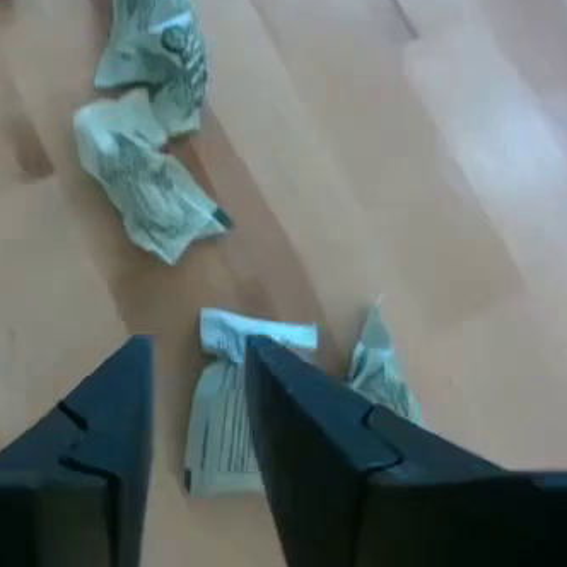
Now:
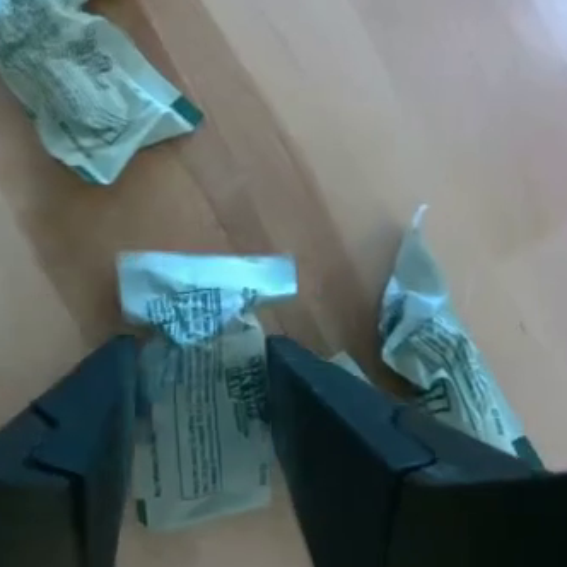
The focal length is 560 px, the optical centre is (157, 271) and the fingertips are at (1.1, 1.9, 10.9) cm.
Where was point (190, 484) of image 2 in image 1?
[226, 461]
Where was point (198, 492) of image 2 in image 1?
[231, 469]
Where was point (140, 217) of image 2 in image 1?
[188, 288]
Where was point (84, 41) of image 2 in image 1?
[159, 171]
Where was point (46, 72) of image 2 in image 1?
[136, 189]
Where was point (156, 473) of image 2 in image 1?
[204, 451]
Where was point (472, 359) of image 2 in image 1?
[409, 399]
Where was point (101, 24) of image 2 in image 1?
[170, 160]
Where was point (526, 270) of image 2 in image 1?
[453, 343]
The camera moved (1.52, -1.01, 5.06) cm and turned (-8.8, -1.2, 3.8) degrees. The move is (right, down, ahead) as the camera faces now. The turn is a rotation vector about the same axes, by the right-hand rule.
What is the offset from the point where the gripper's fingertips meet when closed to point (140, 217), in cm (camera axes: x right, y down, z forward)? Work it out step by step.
Same point in image 1: (188, 288)
Lens distortion: small
With the camera's turn undone = (188, 288) rotated by (8.8, 1.2, -3.8) degrees = (198, 199)
Disparity in x = 198 - 140 = 58 px
Pixels from centre = 198 - 157 = 41 px
Depth = (focal length * move right - pixels from centre * move ahead) / disparity = (560 * 1.52 - 41 * 5.06) / 58 = (851.2 - 207.46) / 58 = 643.74 / 58 = 11.1 cm
Right of the camera = (x - centre x) * depth / focal length = (140 - 157) * 11.1 / 560 = -0.3 cm
Down from the camera = (y - centre y) * depth / focal length = (217 - 271) * 11.1 / 560 = -1.1 cm
From the fingertips = (right, down, depth) - fingertips = (-0.3, -1.1, 11.1) - (1.1, 1.9, 10.9) = (-1.4, -3.0, 0.2) cm
Between the fingers? no
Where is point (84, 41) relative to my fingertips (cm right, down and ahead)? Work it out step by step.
Same point in image 1: (159, 171)
Lens distortion: small
With the camera's turn undone = (159, 171) rotated by (8.8, 1.2, -3.8) degrees = (161, 79)
Disparity in x = 161 - 84 = 77 px
Pixels from centre = 161 - 157 = 4 px
Depth = (focal length * move right - pixels from centre * move ahead) / disparity = (560 * 1.52 - 4 * 5.06) / 77 = (851.2 - 20.24) / 77 = 830.96 / 77 = 10.8 cm
Right of the camera = (x - centre x) * depth / focal length = (84 - 157) * 10.8 / 560 = -1.4 cm
Down from the camera = (y - centre y) * depth / focal length = (41 - 271) * 10.8 / 560 = -4.4 cm
From the fingertips = (right, down, depth) - fingertips = (-1.4, -4.4, 10.8) - (1.1, 1.9, 10.9) = (-2.5, -6.3, -0.1) cm
Between the fingers? no
